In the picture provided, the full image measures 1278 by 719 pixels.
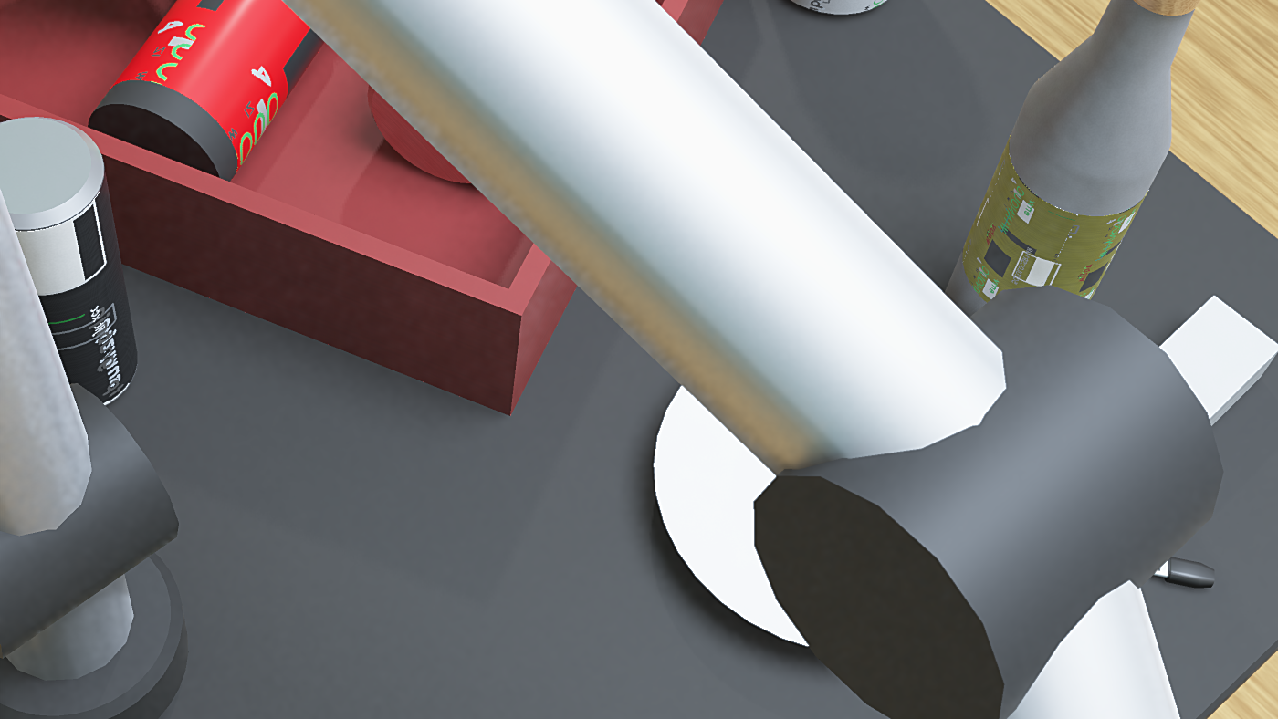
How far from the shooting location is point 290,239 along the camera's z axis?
2.580ft

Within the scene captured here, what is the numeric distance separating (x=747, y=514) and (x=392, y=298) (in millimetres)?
172

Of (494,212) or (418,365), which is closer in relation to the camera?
(418,365)

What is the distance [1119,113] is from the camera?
74.1 cm

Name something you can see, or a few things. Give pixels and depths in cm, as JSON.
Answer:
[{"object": "can", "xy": [70, 248], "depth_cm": 71.5}]

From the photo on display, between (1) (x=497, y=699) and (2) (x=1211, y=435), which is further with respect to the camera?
(1) (x=497, y=699)

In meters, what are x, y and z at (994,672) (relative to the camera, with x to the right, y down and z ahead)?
(0.065, 0.057, 0.357)

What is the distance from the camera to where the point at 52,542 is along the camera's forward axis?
2.054 ft

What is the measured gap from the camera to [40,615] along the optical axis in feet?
2.08

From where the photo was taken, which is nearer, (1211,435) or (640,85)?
(640,85)

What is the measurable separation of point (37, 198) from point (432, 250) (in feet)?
0.69

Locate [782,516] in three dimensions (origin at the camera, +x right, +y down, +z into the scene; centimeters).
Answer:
(2.8, 3.1, 38.4)

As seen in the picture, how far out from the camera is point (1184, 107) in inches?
84.48

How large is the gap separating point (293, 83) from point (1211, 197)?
44.2 centimetres

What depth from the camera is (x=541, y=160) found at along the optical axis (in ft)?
1.15

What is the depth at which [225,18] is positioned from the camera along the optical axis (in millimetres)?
847

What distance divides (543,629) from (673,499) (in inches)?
2.96

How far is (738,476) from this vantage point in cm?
82.1
